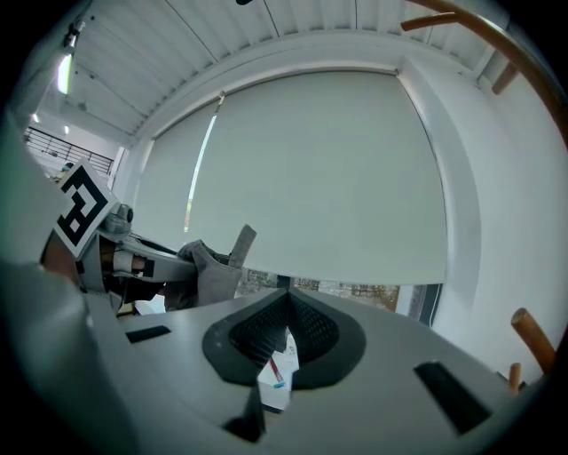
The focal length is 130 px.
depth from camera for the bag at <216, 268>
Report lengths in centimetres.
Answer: About 13.7 centimetres.
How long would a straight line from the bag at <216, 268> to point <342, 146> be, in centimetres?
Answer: About 83.1 centimetres.
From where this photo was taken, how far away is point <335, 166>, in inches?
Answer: About 26.3 inches.
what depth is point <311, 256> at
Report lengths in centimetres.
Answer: About 65.1 centimetres.
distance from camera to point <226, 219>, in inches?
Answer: About 32.7 inches.
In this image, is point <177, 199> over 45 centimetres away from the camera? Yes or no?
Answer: Yes.
